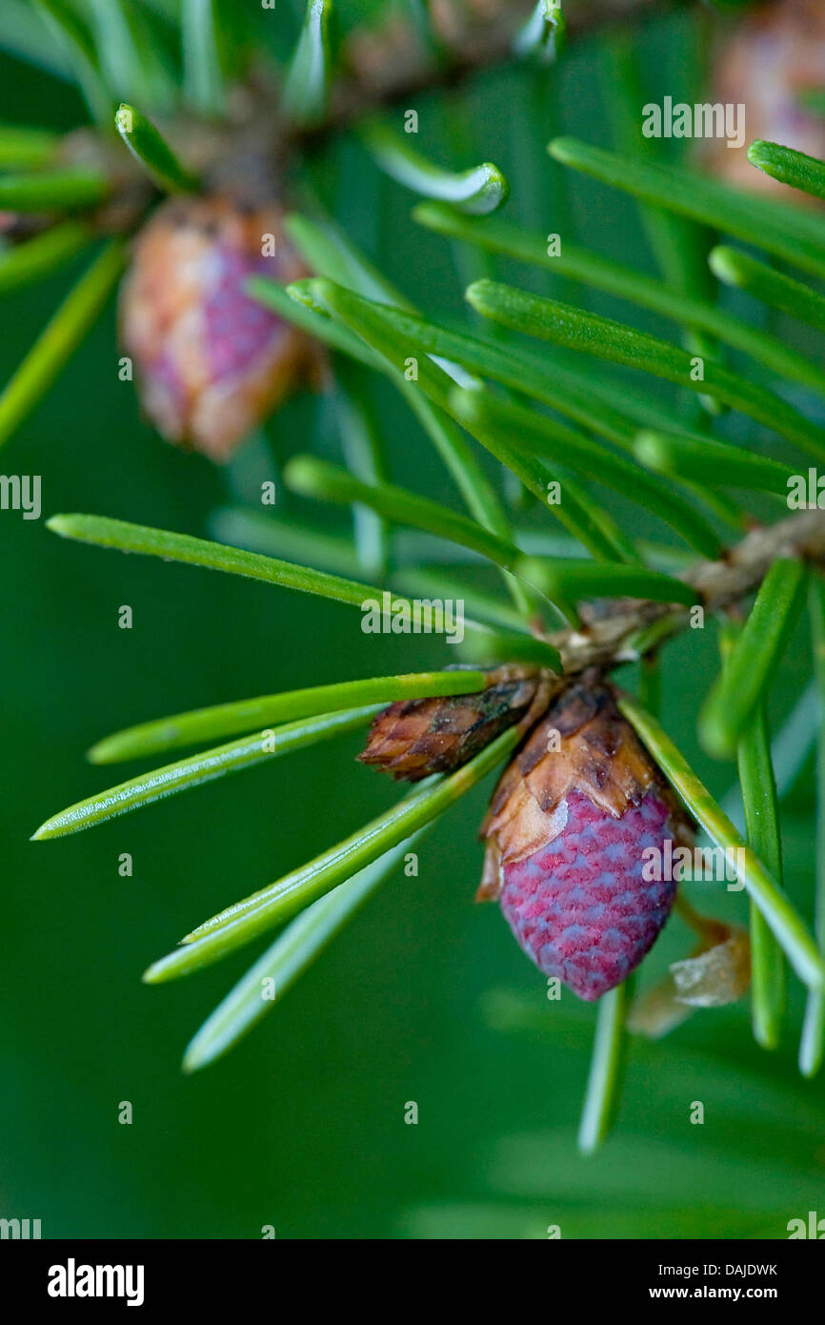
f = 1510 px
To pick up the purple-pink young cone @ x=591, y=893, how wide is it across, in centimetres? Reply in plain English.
Measured across, the purple-pink young cone @ x=591, y=893 comes to 1.0 centimeters.
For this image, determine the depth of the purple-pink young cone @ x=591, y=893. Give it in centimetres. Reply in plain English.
Measured from the camera, the purple-pink young cone @ x=591, y=893 is 7.2 centimeters away.
